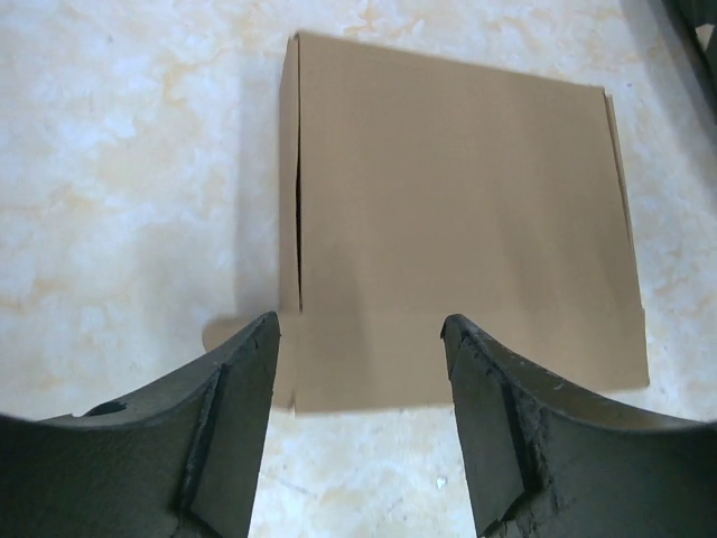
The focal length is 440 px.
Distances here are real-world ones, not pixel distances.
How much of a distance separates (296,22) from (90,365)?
29.4 cm

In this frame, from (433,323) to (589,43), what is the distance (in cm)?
37.8

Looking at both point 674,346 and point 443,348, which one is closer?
point 443,348

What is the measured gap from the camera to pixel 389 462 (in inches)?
12.12

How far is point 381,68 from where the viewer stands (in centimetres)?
29.1

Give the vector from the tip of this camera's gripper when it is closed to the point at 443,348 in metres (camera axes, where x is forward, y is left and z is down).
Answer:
(0.119, -0.047, 0.029)

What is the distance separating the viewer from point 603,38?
459 millimetres

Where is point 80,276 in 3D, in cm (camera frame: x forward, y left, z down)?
(27.1, 17.8, 0.4)

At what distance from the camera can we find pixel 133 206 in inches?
11.33

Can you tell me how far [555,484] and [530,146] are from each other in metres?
0.295

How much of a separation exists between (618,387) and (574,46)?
34.3 centimetres

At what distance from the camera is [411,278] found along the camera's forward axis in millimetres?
270

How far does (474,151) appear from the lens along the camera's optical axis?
302 millimetres

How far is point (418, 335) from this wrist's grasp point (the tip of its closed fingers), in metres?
0.122

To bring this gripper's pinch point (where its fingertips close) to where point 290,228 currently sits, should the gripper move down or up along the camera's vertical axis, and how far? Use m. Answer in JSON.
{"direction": "up", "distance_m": 0.045}

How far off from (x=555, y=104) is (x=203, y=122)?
0.264 metres

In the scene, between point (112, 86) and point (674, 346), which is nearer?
point (112, 86)

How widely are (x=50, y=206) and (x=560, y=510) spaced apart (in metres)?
0.317

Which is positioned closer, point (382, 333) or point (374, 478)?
point (382, 333)

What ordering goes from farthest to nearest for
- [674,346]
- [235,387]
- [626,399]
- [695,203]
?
[695,203]
[674,346]
[626,399]
[235,387]

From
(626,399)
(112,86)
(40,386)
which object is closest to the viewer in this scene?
(40,386)

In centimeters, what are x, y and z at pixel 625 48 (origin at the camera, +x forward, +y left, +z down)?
(46.7, -28.2, -23.9)

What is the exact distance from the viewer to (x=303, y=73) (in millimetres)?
273

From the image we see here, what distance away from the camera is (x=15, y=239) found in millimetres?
264

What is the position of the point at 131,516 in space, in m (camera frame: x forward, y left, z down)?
(0.061, 0.033, 0.035)

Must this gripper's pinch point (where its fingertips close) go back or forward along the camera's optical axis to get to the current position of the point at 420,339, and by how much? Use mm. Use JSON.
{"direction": "forward", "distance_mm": 115}

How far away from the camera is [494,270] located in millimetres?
289
